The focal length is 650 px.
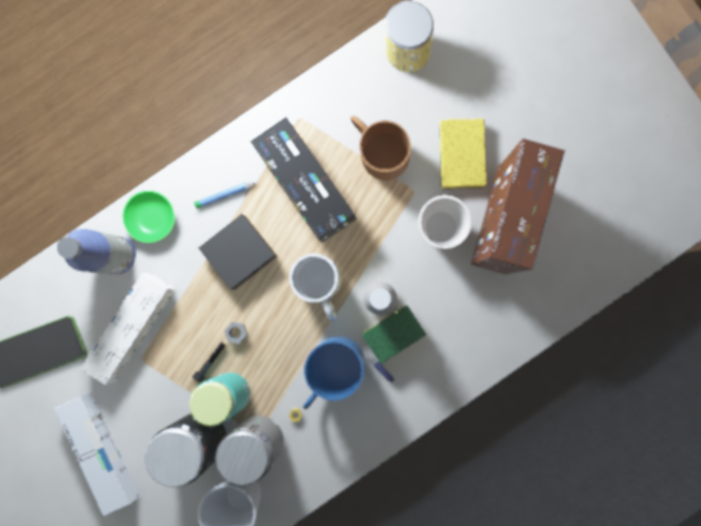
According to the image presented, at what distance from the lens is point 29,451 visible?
1100mm

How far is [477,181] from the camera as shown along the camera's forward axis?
105.1 cm

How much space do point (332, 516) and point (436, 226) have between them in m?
0.69

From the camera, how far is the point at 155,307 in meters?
1.06

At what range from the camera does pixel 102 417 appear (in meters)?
1.09

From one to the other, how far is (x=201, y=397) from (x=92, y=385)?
246mm

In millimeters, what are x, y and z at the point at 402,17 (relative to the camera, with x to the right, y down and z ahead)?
(79, -367, 986)

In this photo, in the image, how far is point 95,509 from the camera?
1089mm

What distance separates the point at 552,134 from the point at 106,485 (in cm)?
91.6

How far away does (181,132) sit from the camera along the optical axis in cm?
174.5

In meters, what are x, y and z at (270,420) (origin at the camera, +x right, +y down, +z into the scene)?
(-0.128, 0.256, 1.059)

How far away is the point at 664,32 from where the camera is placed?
1042mm

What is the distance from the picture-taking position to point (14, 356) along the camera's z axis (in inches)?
43.35

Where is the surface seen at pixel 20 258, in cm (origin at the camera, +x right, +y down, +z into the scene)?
(-84.6, -1.0, 175.4)

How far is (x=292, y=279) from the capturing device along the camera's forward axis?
101.6 centimetres

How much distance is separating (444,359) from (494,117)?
1.351ft

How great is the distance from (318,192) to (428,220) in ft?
0.62
